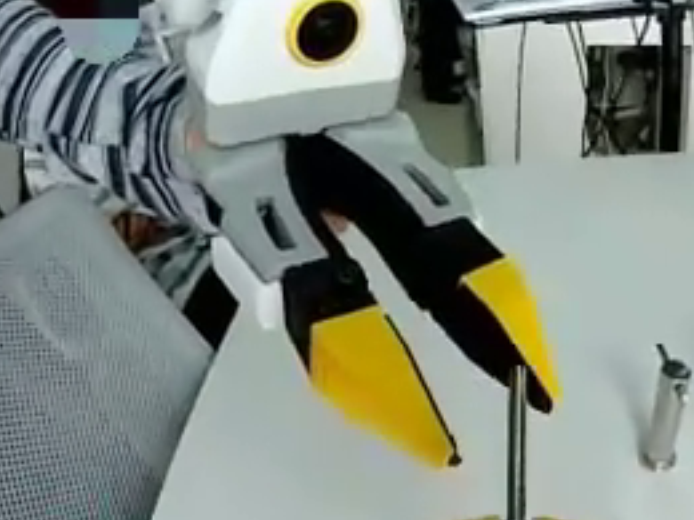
Point <351, 54> has a depth from the camera of 0.187 metres.
Point <399, 409> sits 0.138 metres from the camera.
The distance of point <399, 409> from point <257, 270> is about 0.059 metres.
Measured from the camera, the closer of point <281, 169> and point <14, 265> is point <281, 169>.
